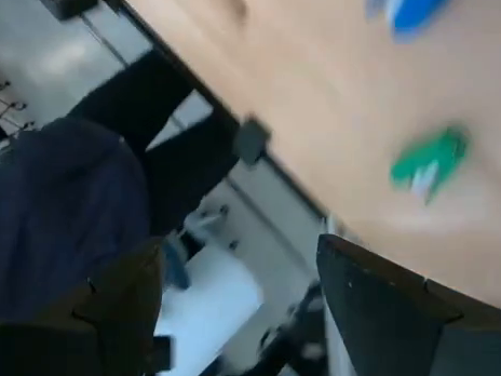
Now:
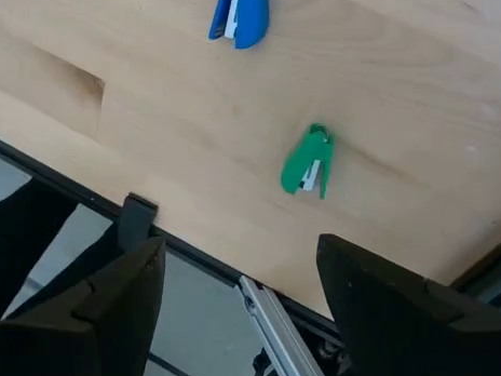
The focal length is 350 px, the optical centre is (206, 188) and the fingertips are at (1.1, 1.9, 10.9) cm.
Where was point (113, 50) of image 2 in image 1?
out of view
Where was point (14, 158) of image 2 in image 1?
[150, 35]
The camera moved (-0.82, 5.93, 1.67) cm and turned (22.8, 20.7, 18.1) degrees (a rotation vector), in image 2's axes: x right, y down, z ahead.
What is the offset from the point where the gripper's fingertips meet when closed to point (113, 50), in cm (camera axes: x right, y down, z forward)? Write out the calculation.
In image 1: out of view, so can't triangulate
Depth ≈ 21.0 cm
Right of the camera = (x - centre x) × depth / focal length = (113 - 206) × 21.0 / 350 = -5.6 cm
Down from the camera = (y - centre y) × depth / focal length = (50 - 188) × 21.0 / 350 = -8.3 cm
From the fingertips = (right, down, depth) - fingertips = (-5.6, -8.3, 21.0) - (1.1, 1.9, 10.9) = (-6.7, -10.2, 10.1) cm
Between the fingers? no
